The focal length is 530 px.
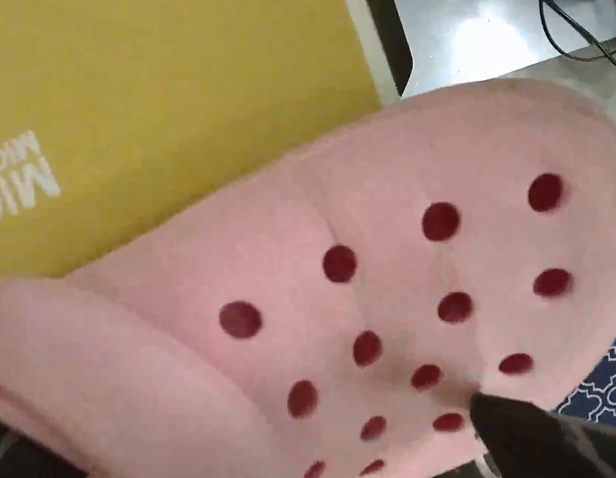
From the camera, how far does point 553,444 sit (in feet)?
0.269

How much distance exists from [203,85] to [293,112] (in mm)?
26

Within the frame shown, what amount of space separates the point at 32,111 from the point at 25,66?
13 millimetres

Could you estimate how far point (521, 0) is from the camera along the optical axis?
101.4cm

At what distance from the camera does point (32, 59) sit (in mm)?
143

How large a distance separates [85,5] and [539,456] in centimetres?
15.4

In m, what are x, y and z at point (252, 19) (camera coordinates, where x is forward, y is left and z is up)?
(0.143, 0.015, 0.060)

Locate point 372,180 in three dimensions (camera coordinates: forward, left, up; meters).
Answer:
(0.112, -0.014, 0.013)

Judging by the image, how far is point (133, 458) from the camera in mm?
86

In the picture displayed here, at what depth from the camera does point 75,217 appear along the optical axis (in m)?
0.152

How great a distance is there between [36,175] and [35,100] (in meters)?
0.021

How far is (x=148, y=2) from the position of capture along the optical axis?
0.141 m

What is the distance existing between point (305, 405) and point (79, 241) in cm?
8.4

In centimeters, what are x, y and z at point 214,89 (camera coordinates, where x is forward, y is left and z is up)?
(14.6, 2.6, 4.2)

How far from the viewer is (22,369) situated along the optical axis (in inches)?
3.39

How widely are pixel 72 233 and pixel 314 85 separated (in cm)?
8.3

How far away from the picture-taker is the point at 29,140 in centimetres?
14.7

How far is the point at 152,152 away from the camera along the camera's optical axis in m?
0.149
